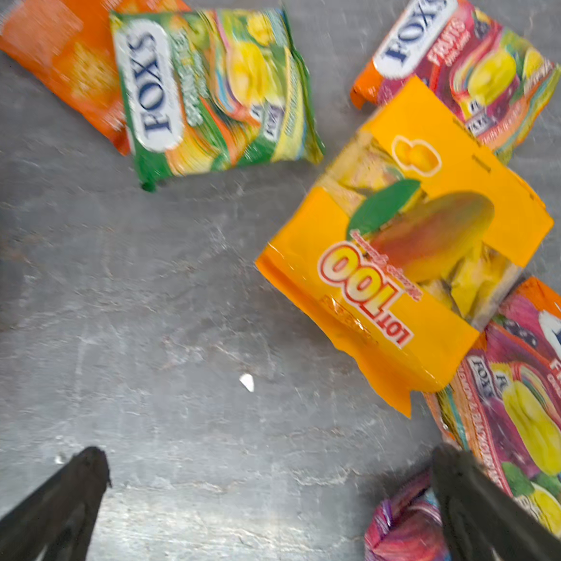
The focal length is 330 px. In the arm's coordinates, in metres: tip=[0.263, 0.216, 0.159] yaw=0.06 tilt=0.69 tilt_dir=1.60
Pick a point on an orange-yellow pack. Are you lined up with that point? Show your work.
Orange-yellow pack: pixel (407, 237)
Going straight down, the gripper lands at: (258, 401)
Gap right in the image ≈ 0.094 m
Gap up in the image ≈ 0.099 m
Image right, in the arm's axes = (cos(yaw), sin(yaw)) = (cos(0.06), sin(0.06)) = (0.998, 0.060)
Image up, in the arm's axes = (-sin(yaw), cos(yaw)) = (-0.060, 0.998)
Move = gap right × image right + gap up × image up = 0.094 × (0.998, 0.060) + 0.099 × (-0.060, 0.998) = (0.088, 0.104) m
New position = tip + move = (0.263, 0.216) + (0.088, 0.104) = (0.351, 0.320) m
Length of the move = √(0.088² + 0.104²) = 0.136 m
Lined up (within 0.02 m)? 0.136 ≥ 0.02, so no
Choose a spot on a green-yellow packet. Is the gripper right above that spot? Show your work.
Green-yellow packet: pixel (217, 91)
Going straight down, the gripper lands at: (258, 401)
Gap right in the image ≈ -0.032 m
Gap up in the image ≈ 0.209 m
Image right, in the arm's axes = (cos(yaw), sin(yaw)) = (cos(0.06), sin(0.06)) = (0.998, 0.060)
Image up, in the arm's axes = (-sin(yaw), cos(yaw)) = (-0.060, 0.998)
Move = gap right × image right + gap up × image up = -0.032 × (0.998, 0.060) + 0.209 × (-0.060, 0.998) = (-0.044, 0.207) m
New position = tip + move = (0.263, 0.216) + (-0.044, 0.207) = (0.219, 0.423) m
Length of the move = √((-0.044)² + 0.207²) = 0.212 m
Lined up (within 0.02 m)? 0.212 ≥ 0.02, so no
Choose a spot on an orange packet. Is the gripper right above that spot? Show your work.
Orange packet: pixel (61, 54)
Going straight down, the gripper lands at: (258, 401)
Gap right in the image ≈ -0.152 m
Gap up in the image ≈ 0.241 m
Image right, in the arm's axes = (cos(yaw), sin(yaw)) = (cos(0.06), sin(0.06)) = (0.998, 0.060)
Image up, in the arm's axes = (-sin(yaw), cos(yaw)) = (-0.060, 0.998)
Move = gap right × image right + gap up × image up = -0.152 × (0.998, 0.060) + 0.241 × (-0.060, 0.998) = (-0.166, 0.231) m
New position = tip + move = (0.263, 0.216) + (-0.166, 0.231) = (0.097, 0.447) m
Length of the move = √((-0.166)² + 0.231²) = 0.284 m
Lined up (within 0.02 m)? 0.284 ≥ 0.02, so no
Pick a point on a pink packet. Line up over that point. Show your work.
Pink packet: pixel (469, 75)
Going straight down, the gripper lands at: (258, 401)
Gap right in the image ≈ 0.165 m
Gap up in the image ≈ 0.234 m
Image right, in the arm's axes = (cos(yaw), sin(yaw)) = (cos(0.06), sin(0.06)) = (0.998, 0.060)
Image up, in the arm's axes = (-sin(yaw), cos(yaw)) = (-0.060, 0.998)
Move = gap right × image right + gap up × image up = 0.165 × (0.998, 0.060) + 0.234 × (-0.060, 0.998) = (0.151, 0.243) m
New position = tip + move = (0.263, 0.216) + (0.151, 0.243) = (0.414, 0.459) m
Length of the move = √(0.151² + 0.243²) = 0.286 m
Lined up before the move (within 0.02 m)? 0.286 ≥ 0.02, so no
